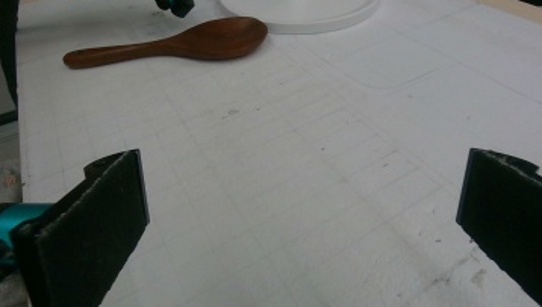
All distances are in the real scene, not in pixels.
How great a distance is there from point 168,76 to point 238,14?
125 millimetres

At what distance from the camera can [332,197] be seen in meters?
0.210

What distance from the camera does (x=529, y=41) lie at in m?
0.326

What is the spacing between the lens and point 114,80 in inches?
12.60

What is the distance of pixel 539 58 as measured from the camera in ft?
0.999

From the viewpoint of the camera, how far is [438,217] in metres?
0.197

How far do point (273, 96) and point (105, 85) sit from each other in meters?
0.166

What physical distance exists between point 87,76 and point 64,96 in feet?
0.110

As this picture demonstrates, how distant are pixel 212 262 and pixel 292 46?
0.801ft

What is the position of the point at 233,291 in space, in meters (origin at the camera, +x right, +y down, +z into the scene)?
(-0.019, 0.072, 0.173)

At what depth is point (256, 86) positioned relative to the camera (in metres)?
0.298

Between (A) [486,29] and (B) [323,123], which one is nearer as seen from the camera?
(B) [323,123]

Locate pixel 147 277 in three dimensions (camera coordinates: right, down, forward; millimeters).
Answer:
(-68, 68, 181)

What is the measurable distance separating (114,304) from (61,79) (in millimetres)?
256

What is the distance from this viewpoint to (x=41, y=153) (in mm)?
254

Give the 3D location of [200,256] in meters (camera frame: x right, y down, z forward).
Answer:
(-0.040, 0.059, 0.188)

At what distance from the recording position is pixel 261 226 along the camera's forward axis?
0.199 metres

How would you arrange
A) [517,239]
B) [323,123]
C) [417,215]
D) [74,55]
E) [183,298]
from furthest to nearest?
[74,55], [323,123], [417,215], [183,298], [517,239]

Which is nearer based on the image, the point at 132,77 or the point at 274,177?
the point at 274,177

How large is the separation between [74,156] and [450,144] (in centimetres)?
27.9

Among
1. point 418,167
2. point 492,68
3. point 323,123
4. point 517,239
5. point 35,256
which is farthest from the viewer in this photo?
point 492,68

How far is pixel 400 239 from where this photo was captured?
0.188 meters

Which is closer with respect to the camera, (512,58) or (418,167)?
(418,167)
